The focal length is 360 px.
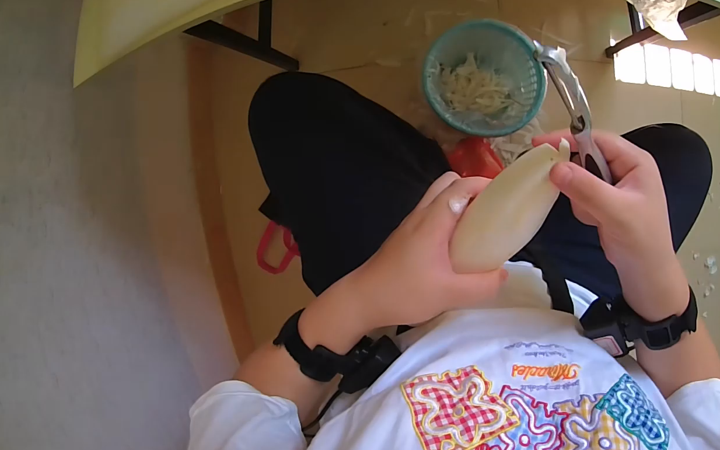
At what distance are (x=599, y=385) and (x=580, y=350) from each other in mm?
43

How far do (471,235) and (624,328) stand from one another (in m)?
0.167

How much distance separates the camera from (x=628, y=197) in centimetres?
17.4

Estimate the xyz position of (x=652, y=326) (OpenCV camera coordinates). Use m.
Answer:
(0.233, 0.081, 0.209)

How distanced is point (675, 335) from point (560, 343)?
107 millimetres

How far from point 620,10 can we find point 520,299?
1099 mm

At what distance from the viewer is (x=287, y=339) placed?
29.1cm

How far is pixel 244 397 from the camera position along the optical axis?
0.867 feet

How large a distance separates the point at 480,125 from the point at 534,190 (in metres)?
0.560

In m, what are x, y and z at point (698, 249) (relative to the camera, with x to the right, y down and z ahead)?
(1.168, 0.067, 0.827)

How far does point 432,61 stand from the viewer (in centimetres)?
68.5

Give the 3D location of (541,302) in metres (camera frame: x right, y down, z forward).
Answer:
(0.174, 0.074, 0.307)

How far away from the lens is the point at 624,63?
767 millimetres

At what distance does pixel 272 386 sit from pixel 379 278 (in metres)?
0.144

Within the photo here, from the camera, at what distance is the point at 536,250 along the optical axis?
0.383m

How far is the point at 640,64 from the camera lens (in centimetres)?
75.0

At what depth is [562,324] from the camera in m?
0.274

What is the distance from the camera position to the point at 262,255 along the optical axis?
115.2cm
